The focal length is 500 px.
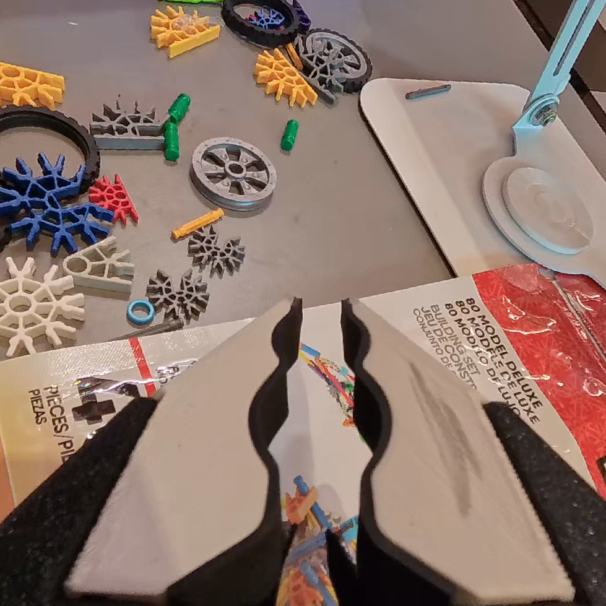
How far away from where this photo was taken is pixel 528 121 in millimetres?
328

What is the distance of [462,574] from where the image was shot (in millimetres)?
61

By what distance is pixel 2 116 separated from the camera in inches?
8.23

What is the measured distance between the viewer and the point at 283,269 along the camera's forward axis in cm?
22.0

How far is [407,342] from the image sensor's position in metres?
0.113

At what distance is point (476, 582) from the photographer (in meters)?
0.060

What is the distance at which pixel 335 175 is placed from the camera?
26.3 centimetres

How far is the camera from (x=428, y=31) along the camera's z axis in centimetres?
37.4

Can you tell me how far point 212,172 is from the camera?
231 mm
